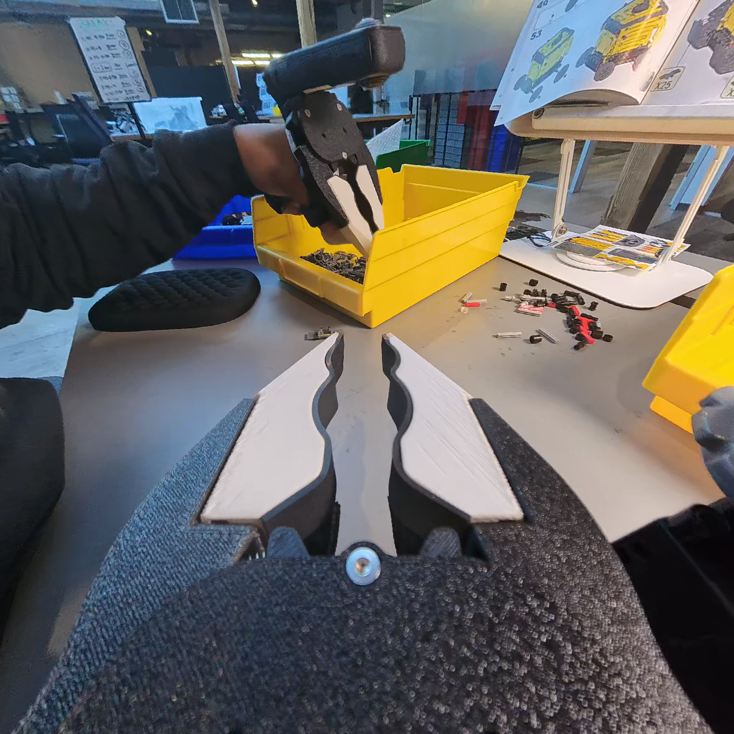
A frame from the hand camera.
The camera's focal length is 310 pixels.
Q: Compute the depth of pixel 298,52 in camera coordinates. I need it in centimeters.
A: 23.5 centimeters.
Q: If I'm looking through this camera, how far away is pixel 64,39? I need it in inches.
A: 161.4 inches.
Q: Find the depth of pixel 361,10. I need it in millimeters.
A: 4847 millimeters.
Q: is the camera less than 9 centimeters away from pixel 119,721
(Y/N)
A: Y.
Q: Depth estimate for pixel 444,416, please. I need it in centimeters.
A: 8.8 centimeters.
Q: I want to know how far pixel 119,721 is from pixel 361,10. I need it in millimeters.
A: 7419 millimeters.
